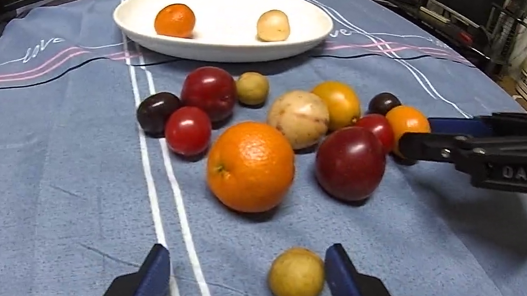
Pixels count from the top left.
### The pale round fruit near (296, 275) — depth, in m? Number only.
0.114

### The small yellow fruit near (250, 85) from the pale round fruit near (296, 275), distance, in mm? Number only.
148

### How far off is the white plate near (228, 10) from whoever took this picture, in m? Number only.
0.369

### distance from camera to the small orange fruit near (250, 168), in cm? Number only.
13.3

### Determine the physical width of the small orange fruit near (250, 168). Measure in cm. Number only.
4.2

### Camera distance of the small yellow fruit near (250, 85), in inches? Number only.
8.5

